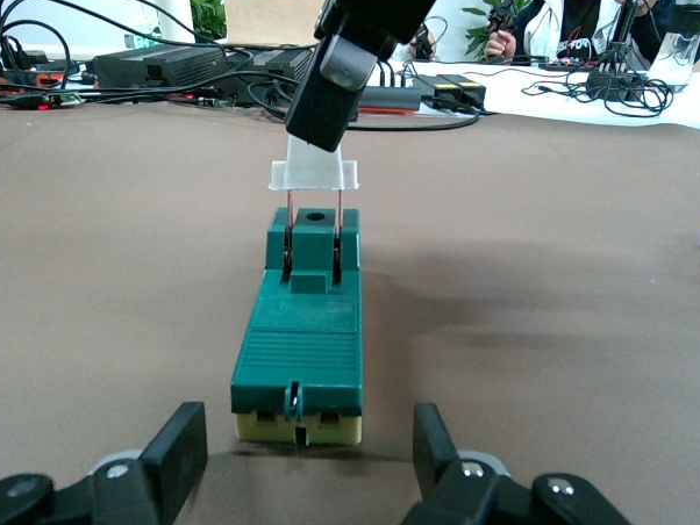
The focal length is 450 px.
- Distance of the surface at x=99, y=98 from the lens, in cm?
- 62.2 cm
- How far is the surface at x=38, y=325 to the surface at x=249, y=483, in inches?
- 5.5 in
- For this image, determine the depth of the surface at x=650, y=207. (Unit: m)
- 0.355 m
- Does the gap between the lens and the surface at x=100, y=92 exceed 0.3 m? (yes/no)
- yes
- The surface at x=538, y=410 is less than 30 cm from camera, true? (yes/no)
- yes
